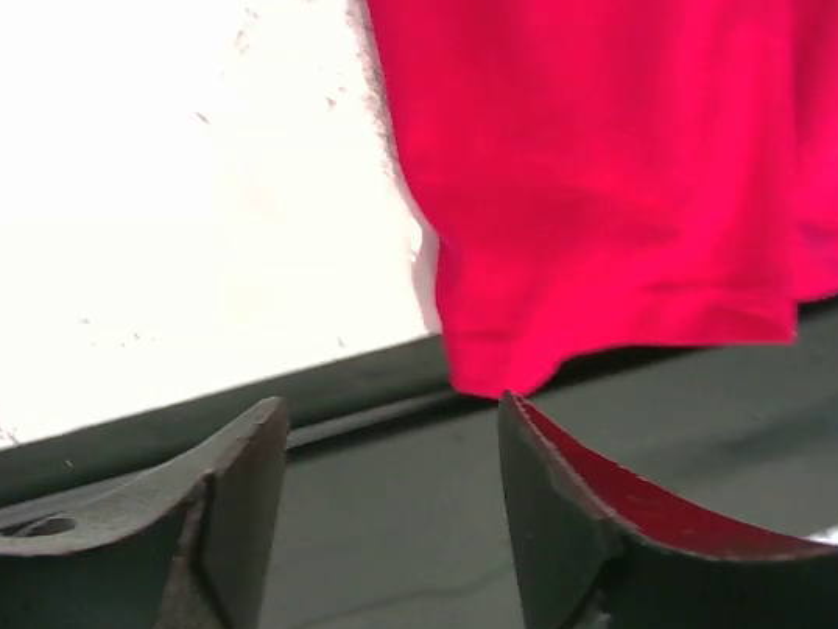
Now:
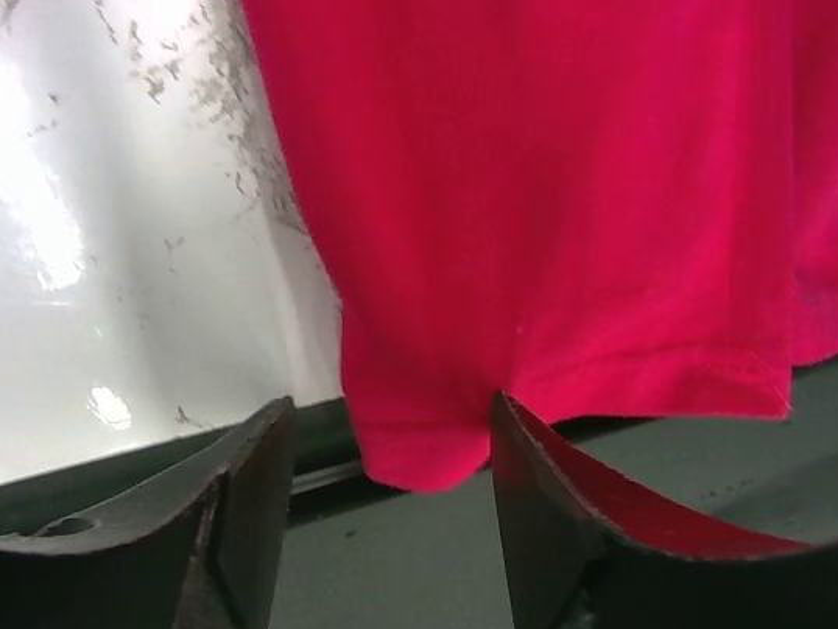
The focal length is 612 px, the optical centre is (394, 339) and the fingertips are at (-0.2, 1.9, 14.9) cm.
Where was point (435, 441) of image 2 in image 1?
[512, 351]
